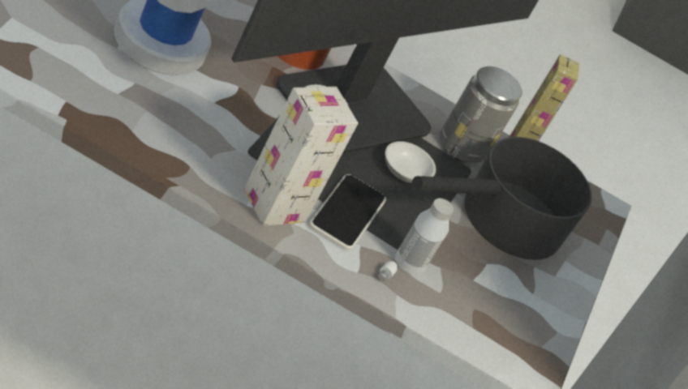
<question>Looking at this photo, what's the depth of the bottle at 424,237? Round it.</question>
<answer>2.3 meters</answer>
<question>Looking at this photo, what's the depth of the pot at 529,183? Round it.</question>
<answer>2.6 meters</answer>
<question>Looking at this photo, what's the depth of the bowl at 408,161? Round it.</question>
<answer>2.5 meters</answer>
<question>Looking at this photo, what's the depth of the surface at 509,251? Round it.</question>
<answer>2.5 meters</answer>
